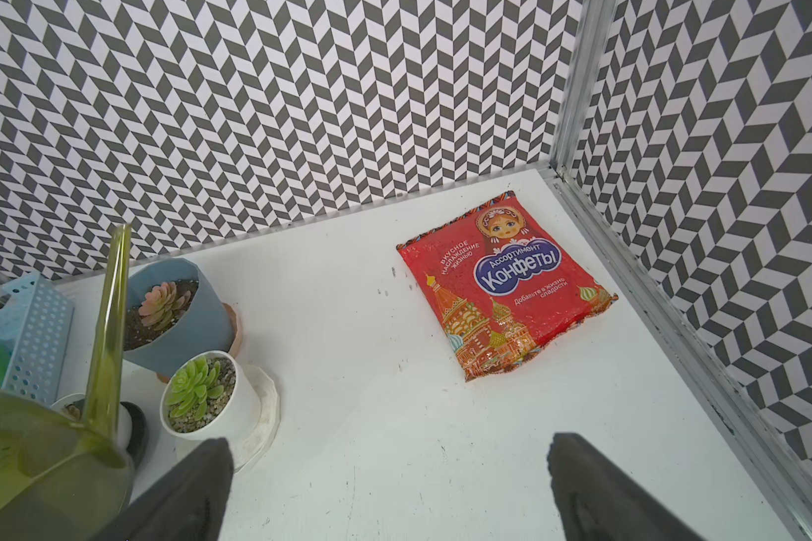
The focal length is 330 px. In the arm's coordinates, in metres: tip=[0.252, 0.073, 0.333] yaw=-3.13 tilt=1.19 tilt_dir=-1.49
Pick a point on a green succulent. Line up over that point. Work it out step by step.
Green succulent: pixel (197, 394)
Going straight down, the gripper lands at: (434, 536)
Offset right in the image ≈ -0.245 m
Offset up in the image ≈ 0.112 m
Image right, in the arm's axes = (cos(yaw), sin(yaw)) = (cos(-3.13), sin(-3.13)) = (-1.000, -0.012)
Image up, in the arm's axes = (-sin(yaw), cos(yaw)) = (0.012, -1.000)
Move = offset right · image right + offset up · image up = -0.245 · (-1.000, -0.012) + 0.112 · (0.012, -1.000) = (0.246, -0.109) m
New position = tip + move = (0.252, 0.073) + (0.246, -0.109) = (0.498, -0.036) m
Distance to move = √(0.246² + (-0.109)²) = 0.269 m
Lined up before the move (within 0.02 m)? 0.269 ≥ 0.02, so no
